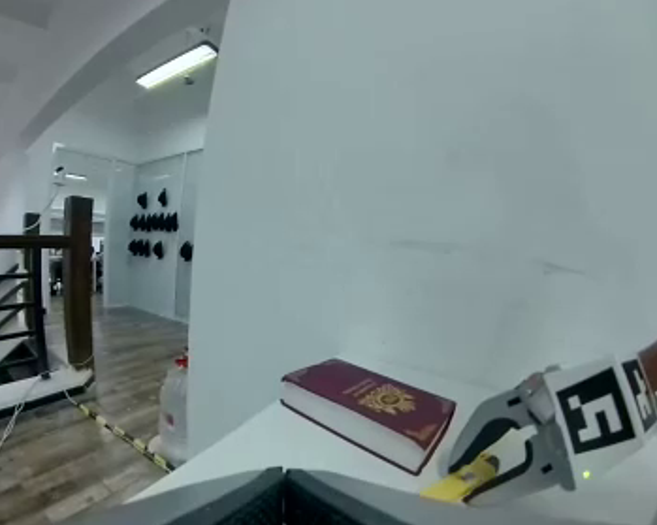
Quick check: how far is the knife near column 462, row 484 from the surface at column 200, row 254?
Approximately 912 millimetres.

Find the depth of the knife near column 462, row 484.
Approximately 227 millimetres.

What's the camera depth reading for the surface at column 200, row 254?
Roughly 893 millimetres from the viewpoint.

